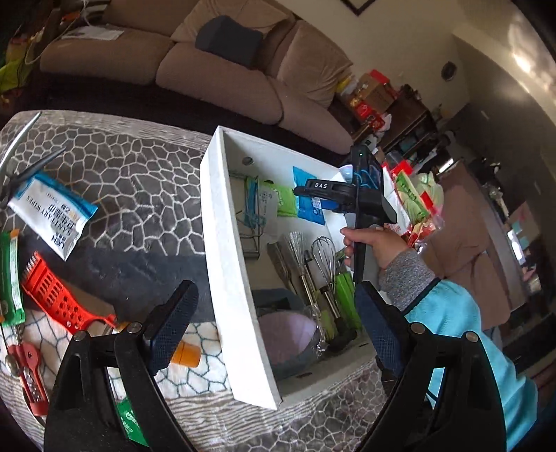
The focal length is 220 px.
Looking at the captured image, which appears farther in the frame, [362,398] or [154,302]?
[362,398]

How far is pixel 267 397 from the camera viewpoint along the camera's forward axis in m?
0.155

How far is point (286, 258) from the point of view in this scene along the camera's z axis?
38.5 cm

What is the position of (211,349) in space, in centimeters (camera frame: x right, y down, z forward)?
(-8.4, 15.8, 23.3)

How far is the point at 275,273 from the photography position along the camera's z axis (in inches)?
14.13

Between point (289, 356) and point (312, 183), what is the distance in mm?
253

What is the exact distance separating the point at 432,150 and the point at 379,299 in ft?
10.431

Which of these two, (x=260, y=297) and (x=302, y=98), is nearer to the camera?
(x=260, y=297)

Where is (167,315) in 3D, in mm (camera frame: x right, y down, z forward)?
(-46, 37, 76)

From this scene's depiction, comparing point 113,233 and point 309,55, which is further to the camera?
point 309,55

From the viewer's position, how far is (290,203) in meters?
0.479

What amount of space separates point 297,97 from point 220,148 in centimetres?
115.0

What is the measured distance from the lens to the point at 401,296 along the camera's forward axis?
22.0cm

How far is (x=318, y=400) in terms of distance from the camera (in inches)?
10.43

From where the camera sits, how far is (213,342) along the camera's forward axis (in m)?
0.240

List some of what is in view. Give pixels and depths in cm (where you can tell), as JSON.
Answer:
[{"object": "white-and-blue wipes packet", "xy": [53, 214]}, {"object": "red slotted peeler", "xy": [58, 300]}, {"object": "red corkscrew", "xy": [27, 375]}, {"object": "green sachet", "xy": [9, 279]}, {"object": "white container", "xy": [225, 251], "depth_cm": 24.4}, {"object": "honeycomb-patterned blanket", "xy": [137, 181], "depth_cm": 29.0}]

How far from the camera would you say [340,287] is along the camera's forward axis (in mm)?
412

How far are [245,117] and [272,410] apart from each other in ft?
3.415
